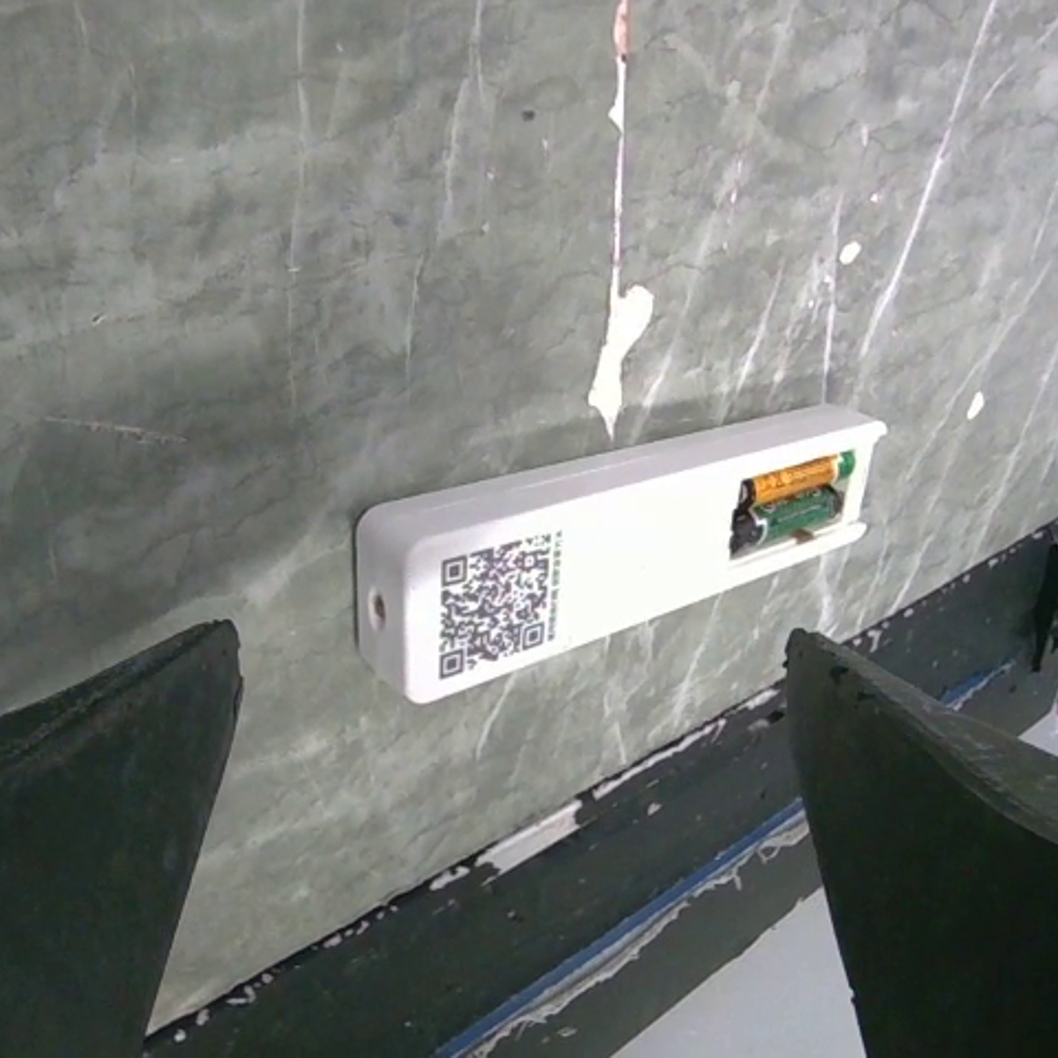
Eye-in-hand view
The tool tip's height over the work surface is 4.8 cm.
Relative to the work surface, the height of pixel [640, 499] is 2.1 cm.
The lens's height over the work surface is 15.0 cm.
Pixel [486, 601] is 2.1 cm above the work surface.
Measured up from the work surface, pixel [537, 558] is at 2.1 cm.
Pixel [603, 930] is 0.0 cm above the work surface.
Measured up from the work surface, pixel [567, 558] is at 2.1 cm.
